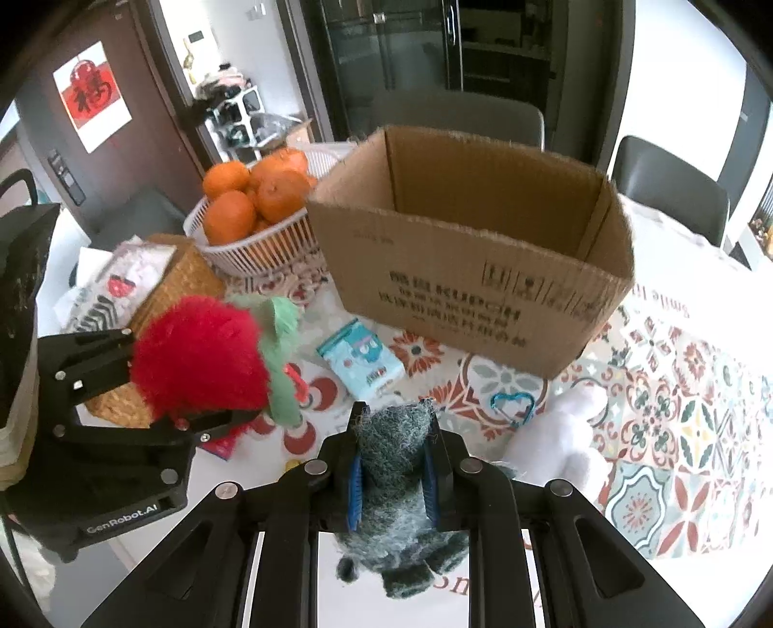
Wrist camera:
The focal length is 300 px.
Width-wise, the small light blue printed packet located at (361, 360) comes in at 5 cm.
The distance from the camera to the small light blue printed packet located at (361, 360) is 26 cm.
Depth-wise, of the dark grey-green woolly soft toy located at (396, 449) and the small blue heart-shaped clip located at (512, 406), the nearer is the dark grey-green woolly soft toy.
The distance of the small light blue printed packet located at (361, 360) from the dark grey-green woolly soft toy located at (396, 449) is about 18 cm.
